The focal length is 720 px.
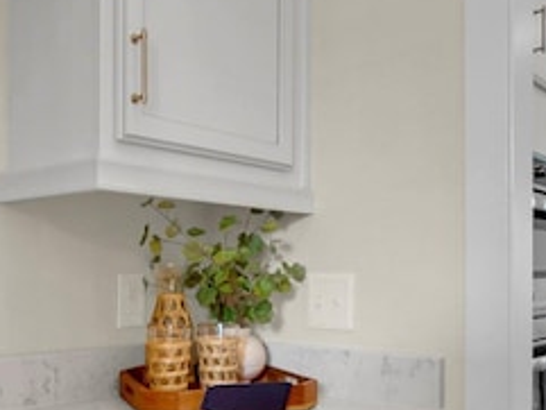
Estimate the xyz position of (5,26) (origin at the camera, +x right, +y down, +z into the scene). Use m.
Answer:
(-0.54, -0.36, 1.45)

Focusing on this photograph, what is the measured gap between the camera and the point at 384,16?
5.29 feet

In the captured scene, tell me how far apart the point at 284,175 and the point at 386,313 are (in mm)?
374

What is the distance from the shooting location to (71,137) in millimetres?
1287

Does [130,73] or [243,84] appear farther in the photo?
[243,84]

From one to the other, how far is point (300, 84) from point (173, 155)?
0.44 meters

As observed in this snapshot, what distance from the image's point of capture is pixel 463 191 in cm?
147

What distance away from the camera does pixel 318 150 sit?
168 cm

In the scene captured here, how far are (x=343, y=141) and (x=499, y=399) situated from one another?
0.64 m

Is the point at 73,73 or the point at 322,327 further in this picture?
the point at 322,327

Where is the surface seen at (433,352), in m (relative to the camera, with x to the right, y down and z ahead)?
(0.33, 0.31, 1.49)

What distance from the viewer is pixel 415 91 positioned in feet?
5.10

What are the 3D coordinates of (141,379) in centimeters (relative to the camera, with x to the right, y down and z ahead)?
(-29, 38, 153)

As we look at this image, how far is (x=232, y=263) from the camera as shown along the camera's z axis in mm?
1611

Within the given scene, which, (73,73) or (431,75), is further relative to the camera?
(431,75)

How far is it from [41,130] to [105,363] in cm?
55

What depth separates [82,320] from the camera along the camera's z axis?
61.1 inches

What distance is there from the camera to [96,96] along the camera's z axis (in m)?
1.24

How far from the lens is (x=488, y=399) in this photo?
141cm

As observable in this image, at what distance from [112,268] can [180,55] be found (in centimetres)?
53

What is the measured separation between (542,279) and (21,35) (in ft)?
4.89
